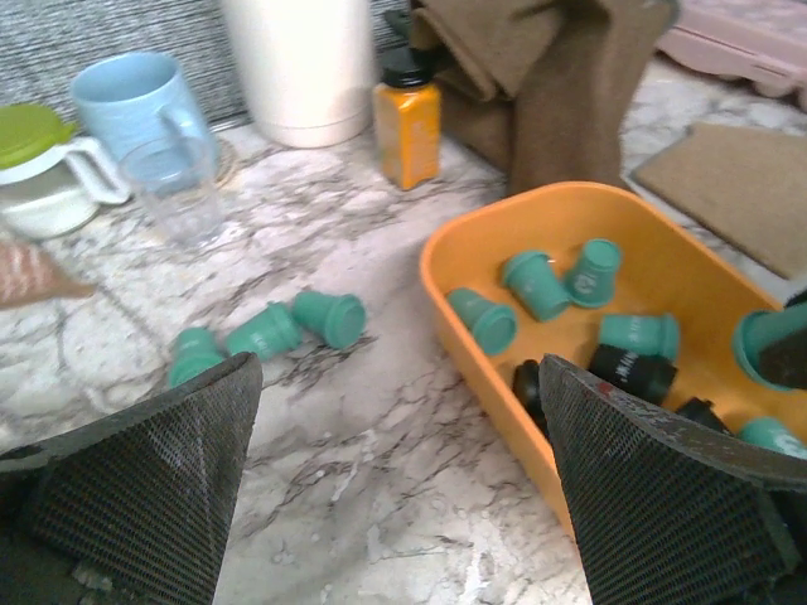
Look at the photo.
Q: How far back from the lens is the small amber bottle?
A: Roughly 37.6 centimeters.
